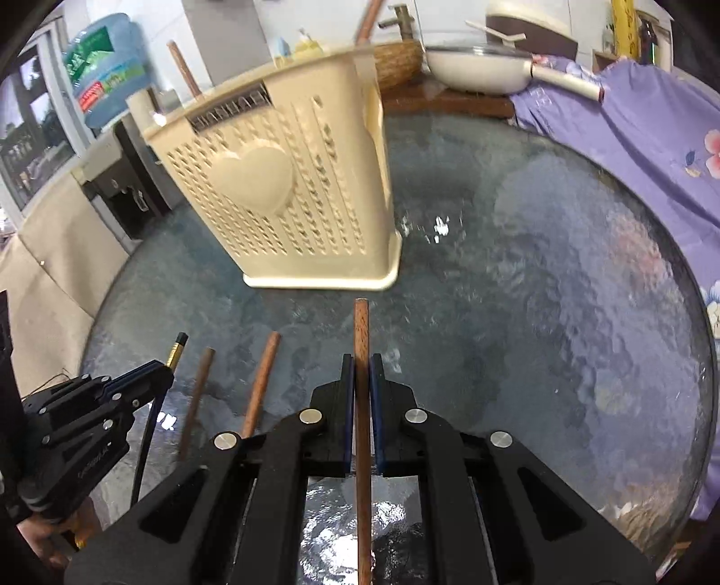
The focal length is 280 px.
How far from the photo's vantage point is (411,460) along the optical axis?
0.065 meters

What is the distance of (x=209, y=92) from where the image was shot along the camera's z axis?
0.094m

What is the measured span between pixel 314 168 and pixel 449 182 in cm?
18.9

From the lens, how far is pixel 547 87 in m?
0.393

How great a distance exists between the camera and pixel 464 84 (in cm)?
48.1

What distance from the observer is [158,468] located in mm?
132

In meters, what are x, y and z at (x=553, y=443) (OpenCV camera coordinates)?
(0.104, 0.082, 0.104)

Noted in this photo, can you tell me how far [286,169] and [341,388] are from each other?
0.353 feet

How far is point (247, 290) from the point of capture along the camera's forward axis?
0.225m

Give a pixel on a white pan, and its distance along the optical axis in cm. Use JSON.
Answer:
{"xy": [486, 67], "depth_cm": 40.9}

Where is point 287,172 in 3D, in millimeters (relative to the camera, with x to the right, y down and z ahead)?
(-37, -61, 131)

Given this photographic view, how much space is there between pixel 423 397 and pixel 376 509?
0.220 ft

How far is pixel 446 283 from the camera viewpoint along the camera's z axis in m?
0.187

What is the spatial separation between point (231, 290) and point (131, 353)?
140 mm

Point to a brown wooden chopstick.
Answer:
[361, 333]

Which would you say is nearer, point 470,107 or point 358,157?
point 358,157

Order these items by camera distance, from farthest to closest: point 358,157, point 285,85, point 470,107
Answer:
point 470,107 → point 358,157 → point 285,85

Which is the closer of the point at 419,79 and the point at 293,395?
the point at 293,395

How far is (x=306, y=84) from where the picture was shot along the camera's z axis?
9.1 centimetres
